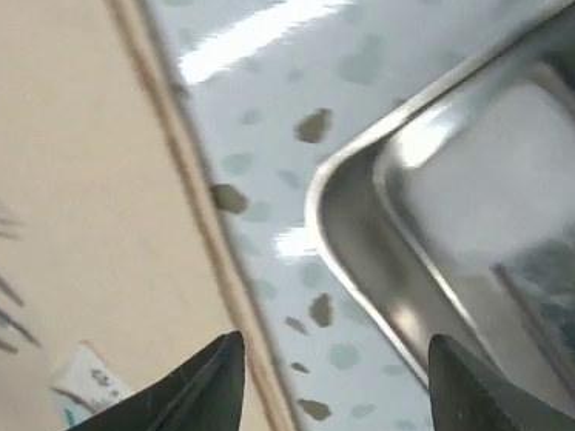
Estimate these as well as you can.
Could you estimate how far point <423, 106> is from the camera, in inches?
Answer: ~9.0 inches
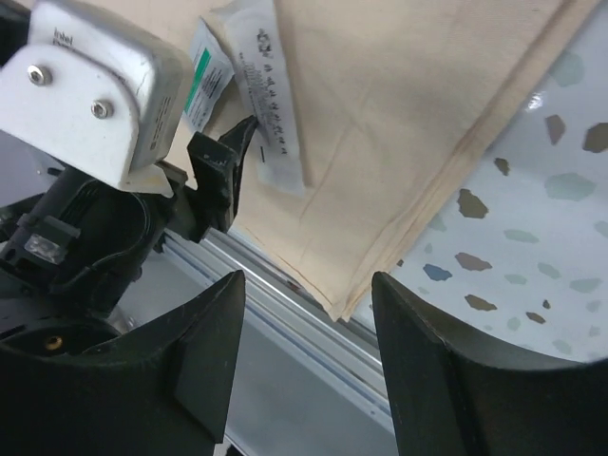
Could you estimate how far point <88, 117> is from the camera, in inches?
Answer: ~4.7 inches
